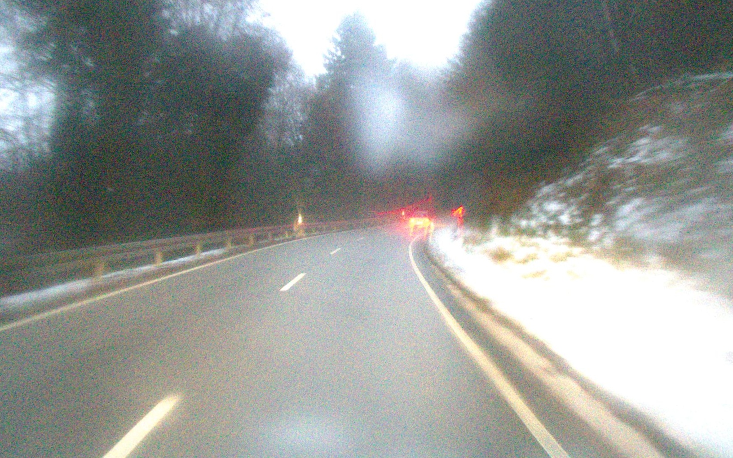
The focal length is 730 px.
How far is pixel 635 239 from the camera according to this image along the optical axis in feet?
35.7

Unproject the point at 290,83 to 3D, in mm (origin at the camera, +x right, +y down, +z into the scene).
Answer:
(-3691, -6725, 34932)

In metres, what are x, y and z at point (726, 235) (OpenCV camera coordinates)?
(4.30, 0.07, 8.68)

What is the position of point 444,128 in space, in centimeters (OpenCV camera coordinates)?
(587, -722, 5429)

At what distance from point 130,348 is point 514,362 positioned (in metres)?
4.16

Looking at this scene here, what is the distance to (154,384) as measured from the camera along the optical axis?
632 cm

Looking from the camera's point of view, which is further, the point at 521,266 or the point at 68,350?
the point at 521,266

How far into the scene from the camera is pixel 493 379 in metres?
7.09

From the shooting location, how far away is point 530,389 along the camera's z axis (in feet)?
22.5

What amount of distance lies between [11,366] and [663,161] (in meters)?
9.16

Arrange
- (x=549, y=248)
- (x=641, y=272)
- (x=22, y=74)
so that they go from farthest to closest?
(x=22, y=74) > (x=549, y=248) > (x=641, y=272)

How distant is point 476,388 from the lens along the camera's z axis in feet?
22.2

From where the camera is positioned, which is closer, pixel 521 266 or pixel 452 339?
pixel 452 339

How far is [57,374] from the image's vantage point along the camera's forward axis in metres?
6.70

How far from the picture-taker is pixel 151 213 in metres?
30.6

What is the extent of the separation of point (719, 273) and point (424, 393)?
163 inches

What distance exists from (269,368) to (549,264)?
27.7 feet

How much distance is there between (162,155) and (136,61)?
3728 millimetres

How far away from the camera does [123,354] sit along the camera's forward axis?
24.8ft

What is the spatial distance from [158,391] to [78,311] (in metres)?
5.15

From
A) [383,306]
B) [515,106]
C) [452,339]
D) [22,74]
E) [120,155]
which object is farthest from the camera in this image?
[515,106]

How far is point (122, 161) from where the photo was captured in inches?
1145

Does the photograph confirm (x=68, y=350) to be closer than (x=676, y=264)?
Yes
